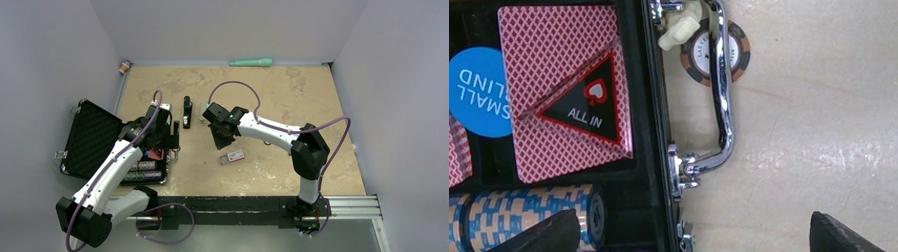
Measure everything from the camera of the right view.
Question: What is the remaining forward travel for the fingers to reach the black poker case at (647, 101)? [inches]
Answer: Approx. 3.6in

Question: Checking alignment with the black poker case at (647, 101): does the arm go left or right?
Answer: Left

